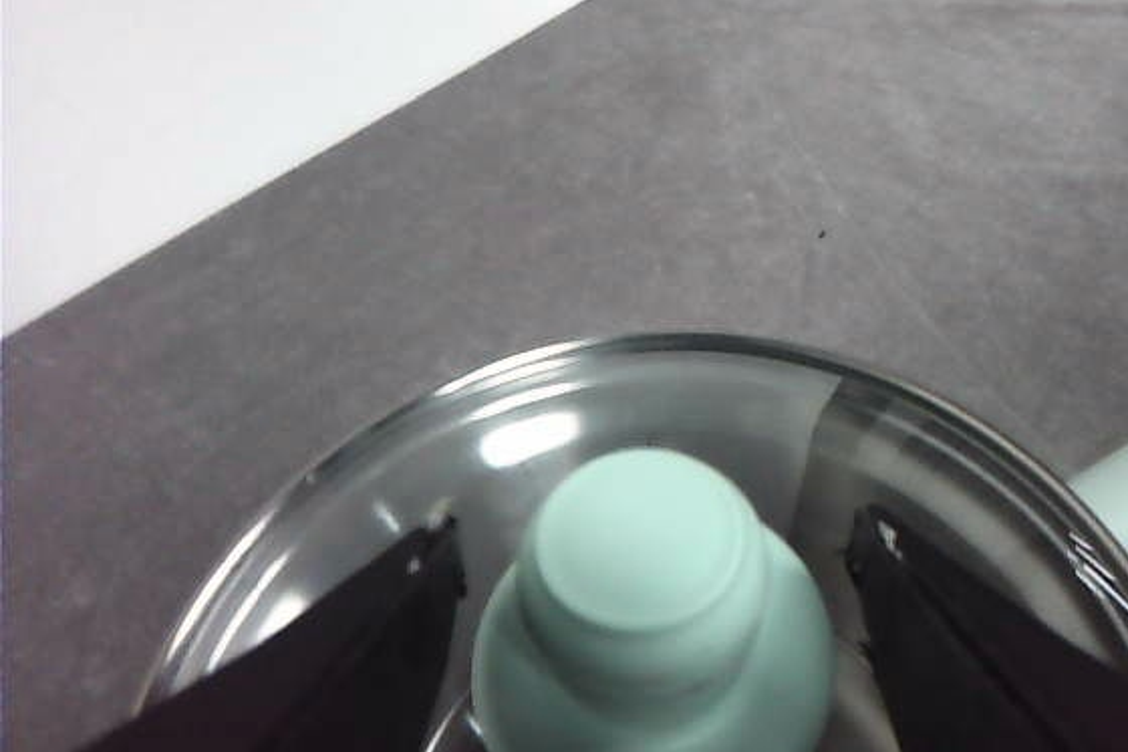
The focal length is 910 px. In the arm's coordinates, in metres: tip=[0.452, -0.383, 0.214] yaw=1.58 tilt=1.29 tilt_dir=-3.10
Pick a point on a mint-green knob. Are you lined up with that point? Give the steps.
Mint-green knob: at (653, 632)
Where the gripper would land if lowered straight down: (667, 540)
Gap right in the image ≈ 0.000 m
Gap up in the image ≈ -0.020 m
Image right, in the arm's axes = (cos(yaw), sin(yaw)) = (cos(1.58), sin(1.58)) = (-0.009, 1.000)
Image up, in the arm's axes = (-sin(yaw), cos(yaw)) = (-1.000, -0.009)
Move = gap right × image right + gap up × image up = 0.000 × (-0.009, 1.000) + (-0.020) × (-1.000, -0.009) = (0.020, 0.000) m
Target = tip + move = (0.452, -0.383) + (0.020, 0.000) = (0.472, -0.383) m
Length of the move = √(0.020² + 0.000²) = 0.02000 m
Lined up (within 0.02 m)? 0.02000 ≥ 0.02, so no
